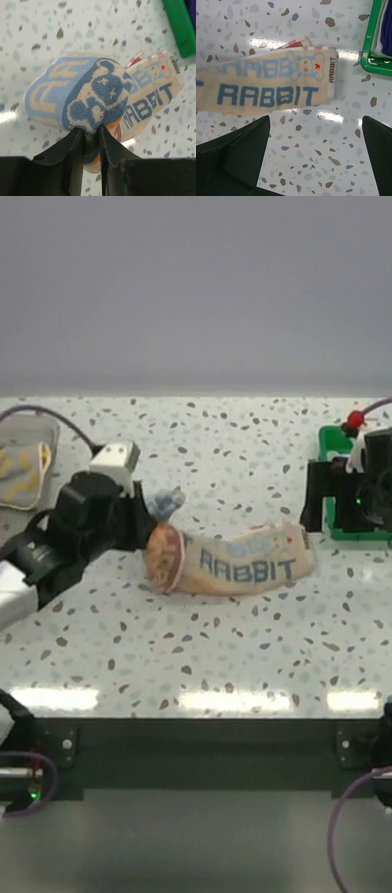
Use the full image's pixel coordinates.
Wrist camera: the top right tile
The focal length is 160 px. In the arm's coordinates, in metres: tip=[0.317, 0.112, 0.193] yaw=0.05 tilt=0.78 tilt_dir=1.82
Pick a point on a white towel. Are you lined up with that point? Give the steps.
White towel: pixel (378, 39)
Where the gripper would land if it went straight down: (334, 99)
Error right in the picture ≈ 0.073 m
Error up in the picture ≈ 0.099 m
Picture right, in the arm's axes = (cos(yaw), sin(yaw)) = (cos(0.05), sin(0.05)) = (0.999, 0.050)
Picture up, in the arm's axes = (-sin(yaw), cos(yaw)) = (-0.050, 0.999)
Move = error right × picture right + error up × picture up = 0.073 × (0.999, 0.050) + 0.099 × (-0.050, 0.999) = (0.068, 0.103) m
Goal = tip + move = (0.317, 0.112) + (0.068, 0.103) = (0.385, 0.215) m
Distance to move = √(0.068² + 0.103²) = 0.123 m
Lined up (within 0.02 m)? 0.123 ≥ 0.02, so no
